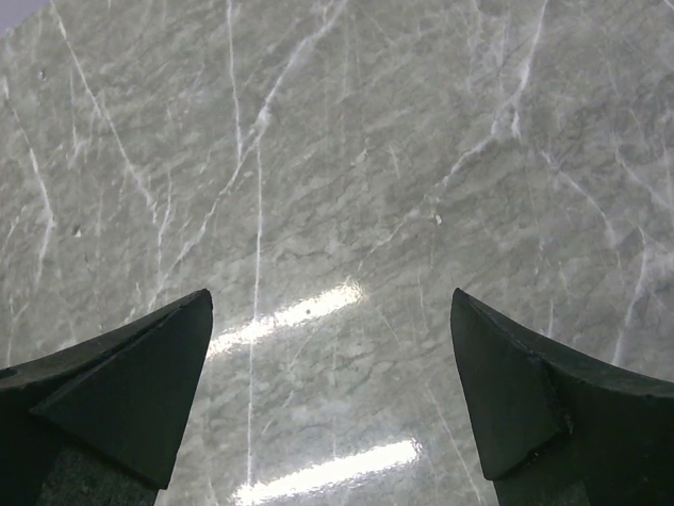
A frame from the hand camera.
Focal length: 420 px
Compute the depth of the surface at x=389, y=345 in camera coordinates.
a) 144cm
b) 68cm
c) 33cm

c

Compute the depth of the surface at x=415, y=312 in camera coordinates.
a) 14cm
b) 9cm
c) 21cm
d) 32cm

d

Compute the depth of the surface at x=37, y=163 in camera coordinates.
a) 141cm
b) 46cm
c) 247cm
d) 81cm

b

